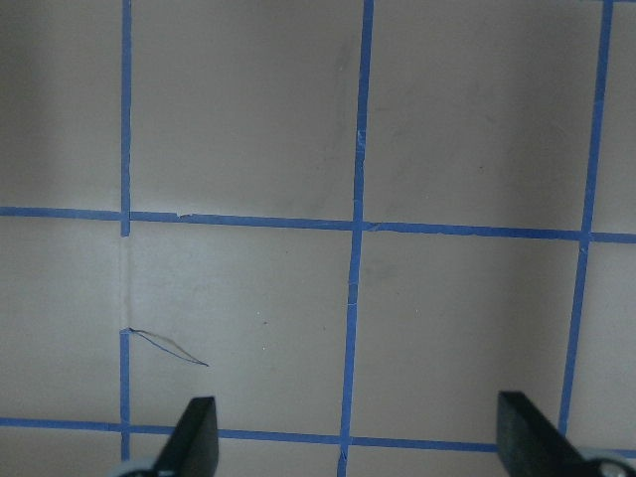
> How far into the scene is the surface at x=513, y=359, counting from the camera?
49.7 centimeters
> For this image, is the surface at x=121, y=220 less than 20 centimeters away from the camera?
no
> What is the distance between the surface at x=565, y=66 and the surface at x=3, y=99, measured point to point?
57.4 centimeters
